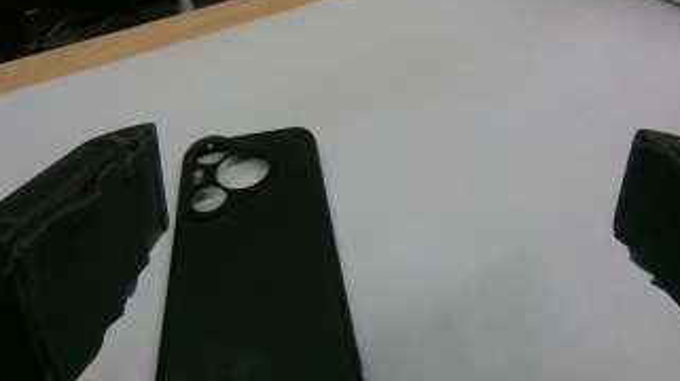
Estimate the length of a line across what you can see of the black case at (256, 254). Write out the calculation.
True size ≈ 7.8 cm
Edge pixels: (172, 254), (337, 254)
Apparent size = 337 - 172 = 165 px
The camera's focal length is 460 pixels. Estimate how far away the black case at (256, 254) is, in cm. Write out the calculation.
Distance = focal length × true size / apparent size = 460 × 7.8 / 165 = 21.7 cm
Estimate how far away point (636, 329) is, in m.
0.187
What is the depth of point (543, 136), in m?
0.277
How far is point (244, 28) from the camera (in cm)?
40.0
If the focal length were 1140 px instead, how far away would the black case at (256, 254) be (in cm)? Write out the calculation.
Distance = focal length × true size / apparent size = 1140 × 7.8 / 165 = 53.9 cm
